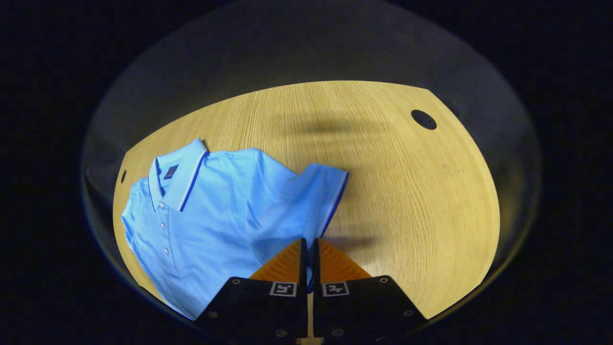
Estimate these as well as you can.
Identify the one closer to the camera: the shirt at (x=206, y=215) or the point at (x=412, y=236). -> The point at (x=412, y=236)
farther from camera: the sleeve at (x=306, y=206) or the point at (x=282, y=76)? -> The point at (x=282, y=76)
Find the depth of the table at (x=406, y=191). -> 14.0 centimetres
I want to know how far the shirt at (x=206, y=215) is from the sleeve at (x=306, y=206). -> 12.3 centimetres
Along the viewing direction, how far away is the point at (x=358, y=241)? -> 12.5 centimetres
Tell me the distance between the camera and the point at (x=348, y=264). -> 9.0 centimetres
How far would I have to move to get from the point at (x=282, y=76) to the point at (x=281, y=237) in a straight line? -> 28.9 centimetres
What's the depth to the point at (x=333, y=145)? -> 17.5 centimetres
